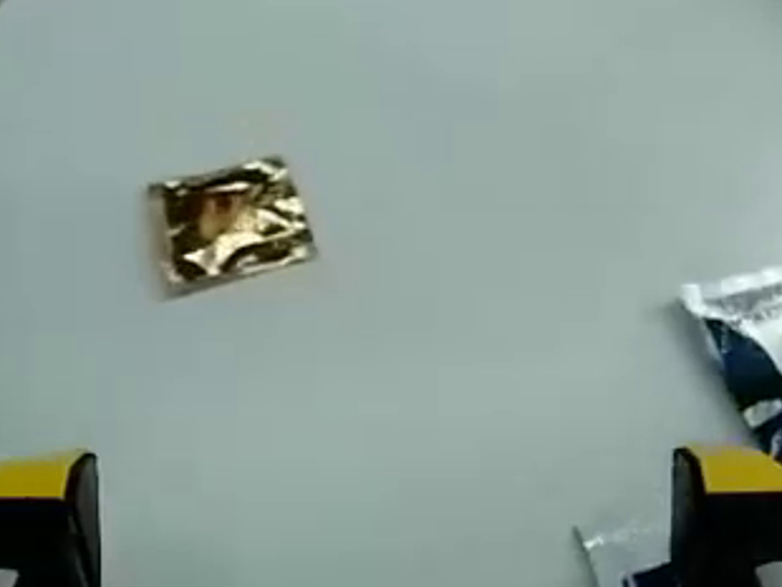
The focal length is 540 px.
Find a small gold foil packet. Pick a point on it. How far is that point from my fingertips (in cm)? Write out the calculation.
Where the fingertips would meet: at (359, 435), depth ≈ 12.4 cm
Small gold foil packet: at (230, 225), depth ≈ 21.7 cm
Ahead = object depth - fingertip depth = 21.7 - 12.4 = 9.3 cm
Right of the fingertips ≈ -5.5 cm
Down from the fingertips ≈ -5.2 cm
Straight-line distance = sqrt(ahead^2 + right^2 + down^2) = sqrt(9.3^2 + (-5.5)^2 + (-5.2)^2) = 12.0 cm
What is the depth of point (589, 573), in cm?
13.2
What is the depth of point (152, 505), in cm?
14.0
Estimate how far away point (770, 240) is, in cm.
23.6
